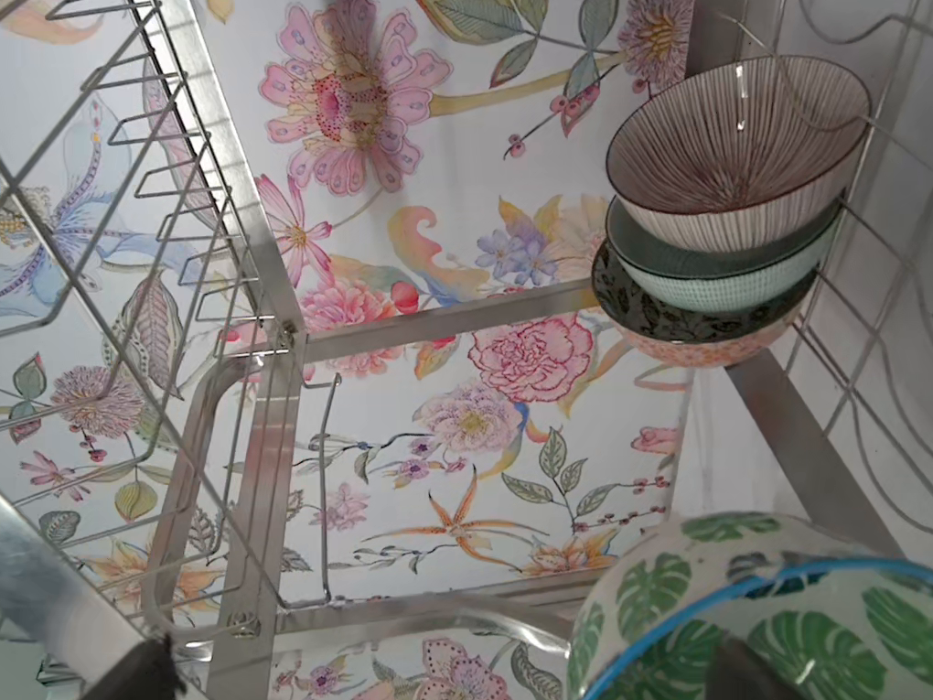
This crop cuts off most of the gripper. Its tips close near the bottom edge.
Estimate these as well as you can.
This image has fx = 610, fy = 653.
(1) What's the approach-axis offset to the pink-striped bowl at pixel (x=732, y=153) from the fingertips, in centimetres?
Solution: 27.6
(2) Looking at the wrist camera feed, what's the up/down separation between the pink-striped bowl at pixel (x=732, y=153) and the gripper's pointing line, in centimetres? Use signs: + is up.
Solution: 1.6
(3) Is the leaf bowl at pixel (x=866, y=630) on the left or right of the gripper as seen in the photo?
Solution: right
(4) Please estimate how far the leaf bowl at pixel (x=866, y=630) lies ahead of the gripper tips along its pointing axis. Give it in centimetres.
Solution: 6.2
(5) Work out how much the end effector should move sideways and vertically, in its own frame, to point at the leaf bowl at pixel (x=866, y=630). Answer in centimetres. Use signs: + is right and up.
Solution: [13.2, -7.1]
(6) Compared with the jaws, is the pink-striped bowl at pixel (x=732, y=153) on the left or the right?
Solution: right
